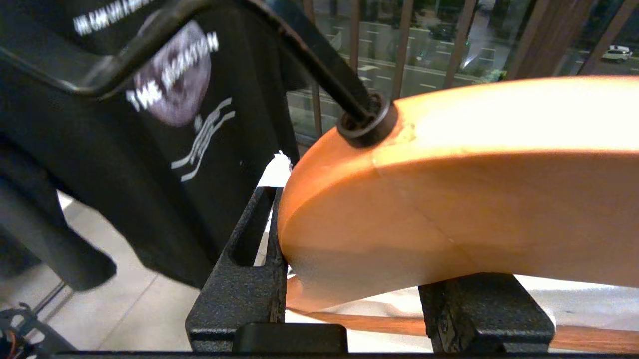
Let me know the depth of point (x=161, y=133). 35.5 cm.
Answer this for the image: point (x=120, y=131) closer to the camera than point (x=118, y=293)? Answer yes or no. Yes.
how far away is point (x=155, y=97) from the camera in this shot 33.6 cm.
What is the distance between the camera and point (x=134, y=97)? 31.4 cm.
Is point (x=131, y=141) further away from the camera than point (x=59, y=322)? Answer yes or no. No.
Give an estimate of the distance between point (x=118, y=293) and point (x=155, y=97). 126.7 cm.
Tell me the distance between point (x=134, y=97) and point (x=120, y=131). 3.6 cm.
